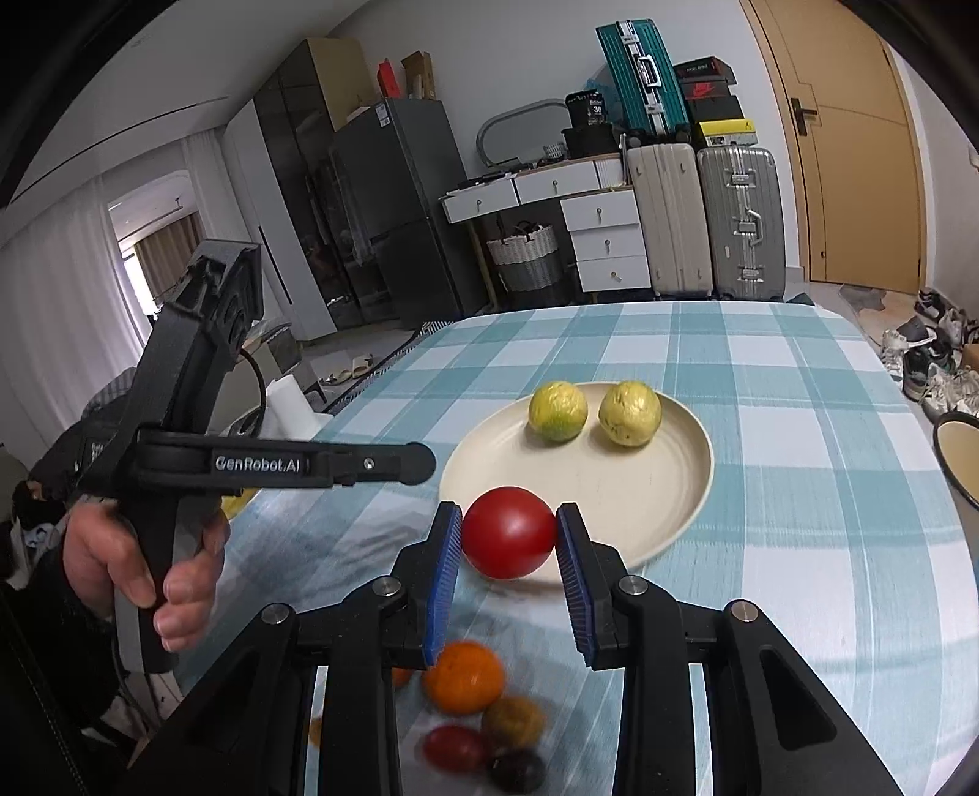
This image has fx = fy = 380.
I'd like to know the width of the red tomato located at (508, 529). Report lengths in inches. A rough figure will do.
~1 inch
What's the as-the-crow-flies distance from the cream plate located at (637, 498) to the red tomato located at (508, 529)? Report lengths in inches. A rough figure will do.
~6 inches
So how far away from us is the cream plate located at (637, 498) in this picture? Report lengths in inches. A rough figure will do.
~10 inches
